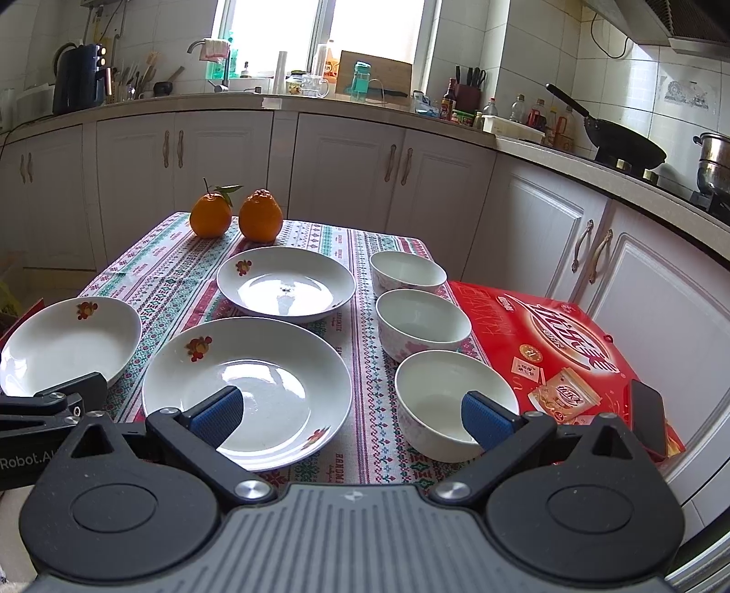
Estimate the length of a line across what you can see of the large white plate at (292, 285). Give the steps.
True span: about 18.0 cm
Edges: (218, 269), (351, 297)
Apparent span = sqrt((351 - 218)^2 + (297 - 269)^2) = 136 px
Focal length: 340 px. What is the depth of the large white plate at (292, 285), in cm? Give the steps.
Distance from the camera = focal length * true span / apparent span = 340 * 18.0 / 136 = 45.0 cm
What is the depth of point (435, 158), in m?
1.138
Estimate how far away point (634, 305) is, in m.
0.548
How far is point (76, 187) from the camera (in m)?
1.007
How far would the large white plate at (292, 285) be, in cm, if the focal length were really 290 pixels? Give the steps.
Distance from the camera = focal length * true span / apparent span = 290 * 18.0 / 136 = 38.4 cm
